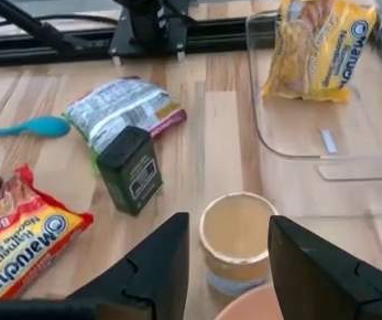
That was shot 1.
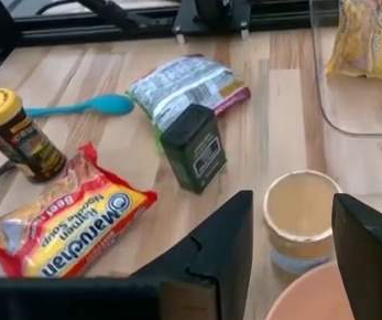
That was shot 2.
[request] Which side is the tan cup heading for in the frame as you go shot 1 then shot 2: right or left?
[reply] right
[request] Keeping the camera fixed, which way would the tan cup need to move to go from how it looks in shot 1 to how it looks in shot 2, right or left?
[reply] right
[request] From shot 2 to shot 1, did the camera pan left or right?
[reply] right
